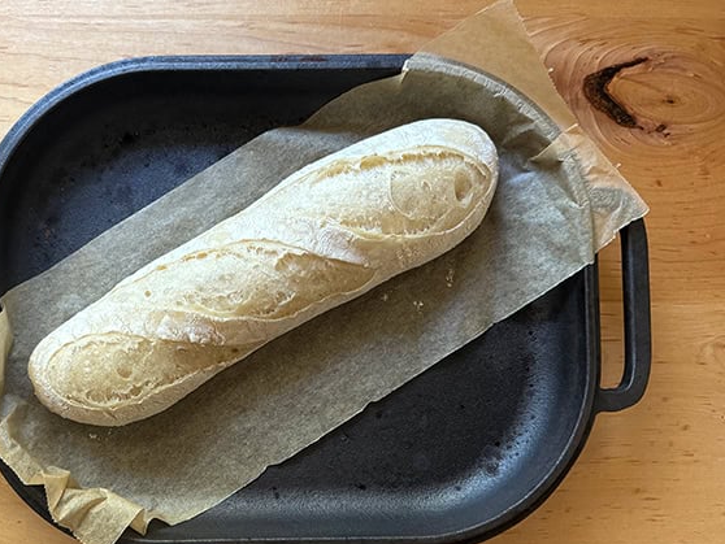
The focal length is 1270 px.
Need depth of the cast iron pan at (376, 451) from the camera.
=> 71.7 cm
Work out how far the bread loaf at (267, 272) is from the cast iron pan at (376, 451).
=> 12.1 cm
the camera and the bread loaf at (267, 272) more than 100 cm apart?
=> No
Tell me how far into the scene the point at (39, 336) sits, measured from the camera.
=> 71.4 cm
